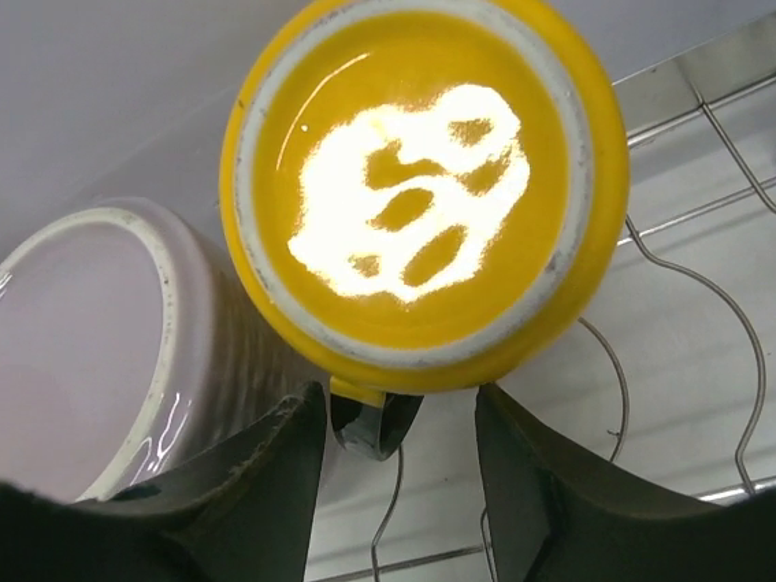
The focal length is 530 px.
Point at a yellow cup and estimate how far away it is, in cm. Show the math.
Pixel: (423, 184)
Edge pixels: (252, 297), (596, 58)
Apparent span = sqrt((596 - 252)^2 + (297 - 58)^2) = 419 px
Physical span ≈ 7.9 cm
Distance from the camera = focal length * physical span / apparent span = 530 * 7.9 / 419 = 10.0 cm
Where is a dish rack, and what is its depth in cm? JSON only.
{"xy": [721, 226], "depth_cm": 21.1}
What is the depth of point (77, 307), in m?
0.141
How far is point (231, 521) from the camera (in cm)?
6.9
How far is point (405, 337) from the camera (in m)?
0.103
